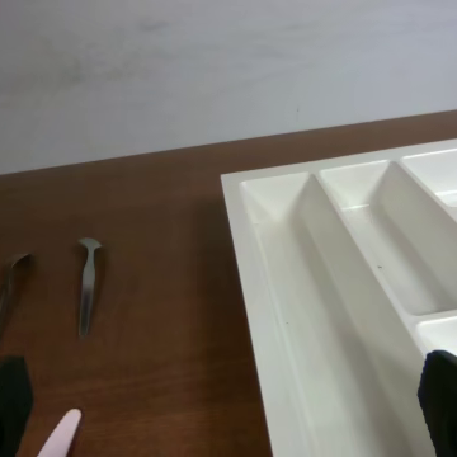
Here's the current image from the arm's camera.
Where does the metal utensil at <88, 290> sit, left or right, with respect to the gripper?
left
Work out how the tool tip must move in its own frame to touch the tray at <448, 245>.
0.179m right; 0.087m down; 0.225m forward
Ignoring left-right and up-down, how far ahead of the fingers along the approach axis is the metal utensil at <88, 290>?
roughly 0.236m
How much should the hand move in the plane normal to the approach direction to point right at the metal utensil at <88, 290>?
0.126m left; 0.138m down
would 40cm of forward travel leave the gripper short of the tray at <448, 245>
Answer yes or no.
no
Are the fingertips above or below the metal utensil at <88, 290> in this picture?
below
